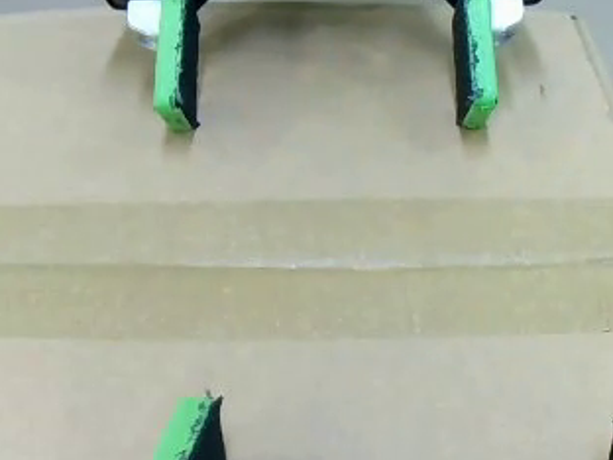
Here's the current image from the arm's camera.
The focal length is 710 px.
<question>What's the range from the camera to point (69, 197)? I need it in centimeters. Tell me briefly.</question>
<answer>Point (69, 197) appears at a camera distance of 20.7 cm.</answer>
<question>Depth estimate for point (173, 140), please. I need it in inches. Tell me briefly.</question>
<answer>In this image, the depth of point (173, 140) is roughly 8.7 in.</answer>
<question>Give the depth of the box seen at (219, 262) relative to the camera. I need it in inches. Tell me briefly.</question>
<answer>The box seen at (219, 262) is at a depth of 7.5 in.</answer>
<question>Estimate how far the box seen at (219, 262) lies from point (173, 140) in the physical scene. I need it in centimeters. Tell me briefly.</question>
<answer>Point (173, 140) and the box seen at (219, 262) are 5.1 cm apart.</answer>
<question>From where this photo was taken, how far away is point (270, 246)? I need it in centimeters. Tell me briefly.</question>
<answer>In this image, the depth of point (270, 246) is roughly 19.3 cm.</answer>
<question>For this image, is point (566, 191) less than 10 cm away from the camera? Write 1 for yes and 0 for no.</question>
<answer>0</answer>
